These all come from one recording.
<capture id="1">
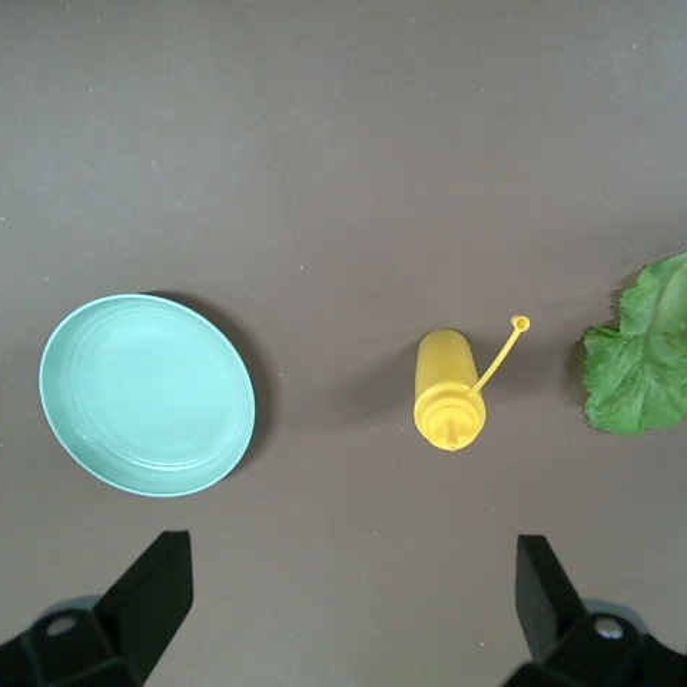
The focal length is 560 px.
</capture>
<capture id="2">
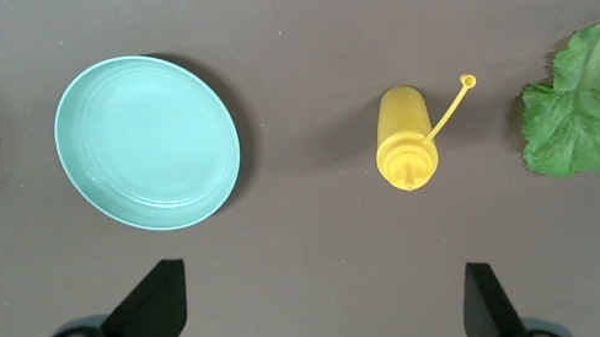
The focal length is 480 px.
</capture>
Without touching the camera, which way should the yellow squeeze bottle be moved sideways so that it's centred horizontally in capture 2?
left
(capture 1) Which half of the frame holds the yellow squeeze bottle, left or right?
right
